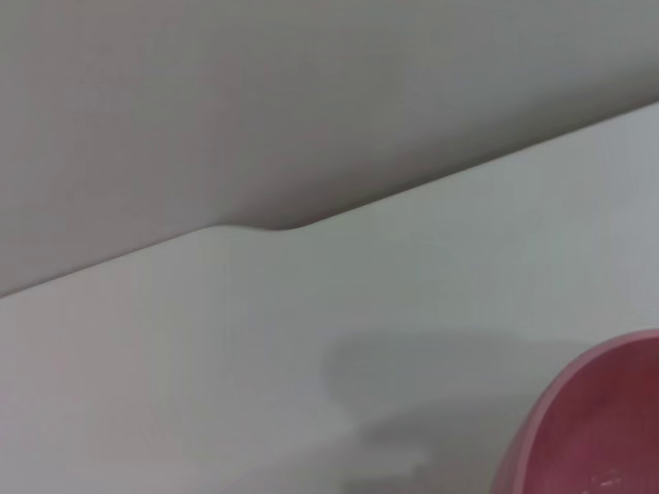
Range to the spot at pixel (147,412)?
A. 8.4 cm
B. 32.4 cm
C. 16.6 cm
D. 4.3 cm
B. 32.4 cm
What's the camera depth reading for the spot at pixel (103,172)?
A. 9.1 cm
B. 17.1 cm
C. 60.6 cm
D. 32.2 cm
D. 32.2 cm
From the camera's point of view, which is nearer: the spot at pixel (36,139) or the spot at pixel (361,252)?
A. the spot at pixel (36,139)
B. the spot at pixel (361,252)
A. the spot at pixel (36,139)
